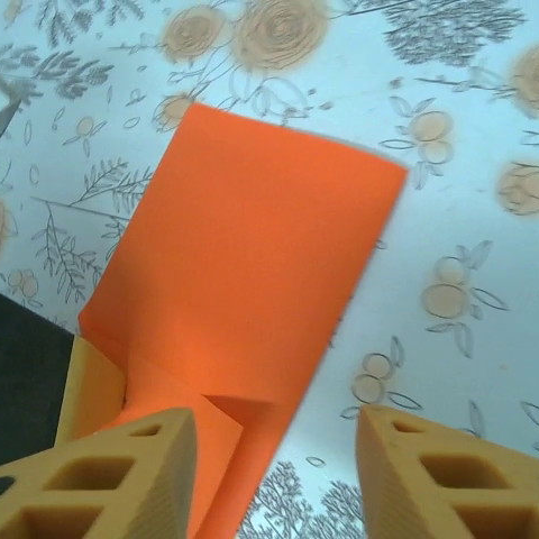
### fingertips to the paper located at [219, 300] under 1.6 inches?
nope

